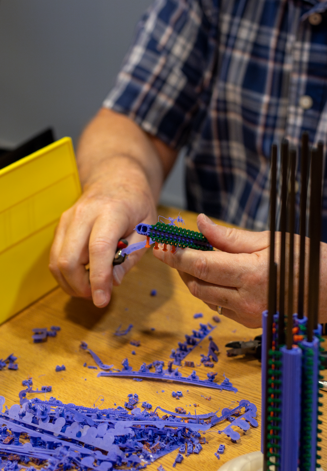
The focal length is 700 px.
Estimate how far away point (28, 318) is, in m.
0.828
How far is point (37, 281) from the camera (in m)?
0.853
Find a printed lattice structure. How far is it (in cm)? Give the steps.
Location: (174, 236)
Edges: (135, 227), (211, 245)
Size in the image = √((211 − 135)² + (245 − 227)²) = 78 px
Actual size ≈ 7.7 cm
Distance from the camera = focal length × actual size ÷ size in the image = 700 × 7.7 ÷ 78 = 69.1 cm
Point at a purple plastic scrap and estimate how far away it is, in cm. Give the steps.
Location: (169, 376)
Edges: (100, 371), (237, 389)
Size in the image = √((237 − 100)² + (389 − 371)²) = 138 px
Actual size ≈ 14.5 cm
Distance from the camera = focal length × actual size ÷ size in the image = 700 × 14.5 ÷ 138 = 73.6 cm
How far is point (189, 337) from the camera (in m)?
0.788
